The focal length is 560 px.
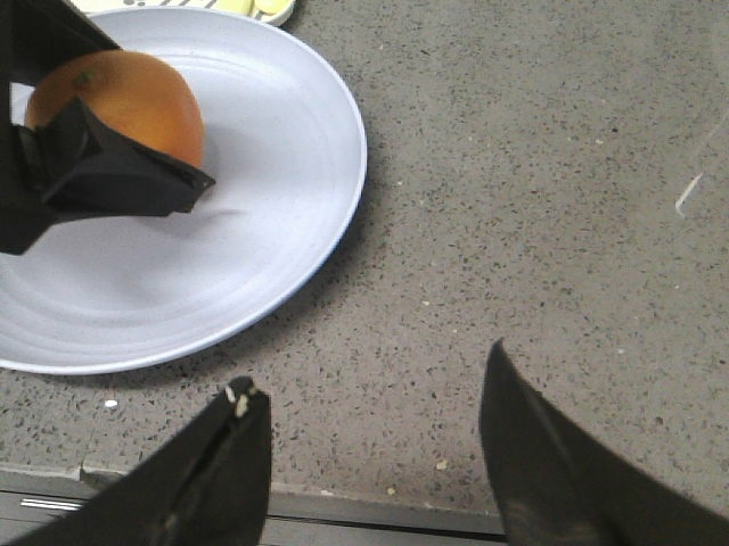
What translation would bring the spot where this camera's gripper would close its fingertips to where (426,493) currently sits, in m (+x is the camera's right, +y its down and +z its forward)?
(0.022, 0.058, 0.101)

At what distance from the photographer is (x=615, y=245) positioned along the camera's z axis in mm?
283

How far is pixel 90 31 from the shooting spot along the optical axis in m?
0.259

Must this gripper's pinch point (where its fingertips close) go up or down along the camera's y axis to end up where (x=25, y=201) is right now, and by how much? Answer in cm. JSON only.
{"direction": "up", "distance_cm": 5.1}

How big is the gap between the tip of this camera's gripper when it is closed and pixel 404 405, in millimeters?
124

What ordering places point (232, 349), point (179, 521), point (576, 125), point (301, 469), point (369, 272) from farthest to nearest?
point (576, 125), point (369, 272), point (232, 349), point (301, 469), point (179, 521)

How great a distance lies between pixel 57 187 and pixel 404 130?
19.1cm

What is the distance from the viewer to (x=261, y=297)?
25.3 centimetres

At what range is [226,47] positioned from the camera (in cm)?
33.1

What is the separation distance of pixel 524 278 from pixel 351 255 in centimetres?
8.5

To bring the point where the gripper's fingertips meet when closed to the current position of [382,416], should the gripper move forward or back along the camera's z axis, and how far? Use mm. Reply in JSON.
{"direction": "forward", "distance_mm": 117}

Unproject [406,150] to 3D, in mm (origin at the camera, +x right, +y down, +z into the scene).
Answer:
(25, -61, 315)

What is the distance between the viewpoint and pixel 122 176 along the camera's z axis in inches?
8.27

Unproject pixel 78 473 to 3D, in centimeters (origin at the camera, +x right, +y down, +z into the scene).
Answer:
(-11.0, 8.3, 22.0)

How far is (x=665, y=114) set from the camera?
1.098 ft

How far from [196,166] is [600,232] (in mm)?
205

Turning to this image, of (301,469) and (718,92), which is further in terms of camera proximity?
(718,92)

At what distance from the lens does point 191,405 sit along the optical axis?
0.771ft

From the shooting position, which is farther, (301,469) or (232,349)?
(232,349)

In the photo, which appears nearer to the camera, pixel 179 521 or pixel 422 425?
pixel 179 521

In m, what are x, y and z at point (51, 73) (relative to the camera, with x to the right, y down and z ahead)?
(-0.139, -0.084, 0.254)

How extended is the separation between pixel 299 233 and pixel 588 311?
0.142 meters

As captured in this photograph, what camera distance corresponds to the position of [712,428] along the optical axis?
0.235 meters

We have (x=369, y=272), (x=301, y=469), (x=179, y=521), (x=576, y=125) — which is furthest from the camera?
(x=576, y=125)

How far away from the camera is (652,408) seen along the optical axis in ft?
0.782

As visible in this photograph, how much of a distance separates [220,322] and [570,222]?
181 millimetres

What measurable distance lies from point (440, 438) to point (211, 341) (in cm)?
10.0
